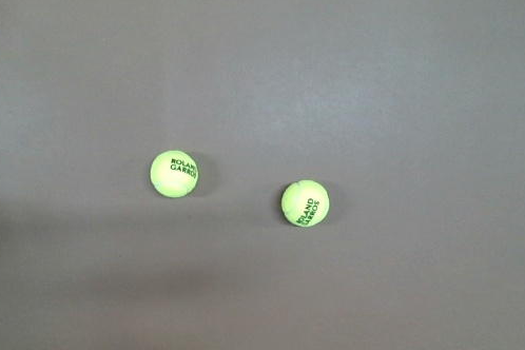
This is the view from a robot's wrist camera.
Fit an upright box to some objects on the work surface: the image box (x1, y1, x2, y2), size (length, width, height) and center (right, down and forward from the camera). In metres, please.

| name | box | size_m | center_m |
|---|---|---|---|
| yellow tennis ball | [281, 180, 330, 227] | [0.064, 0.064, 0.062] | [0.061, 0.040, 0.608] |

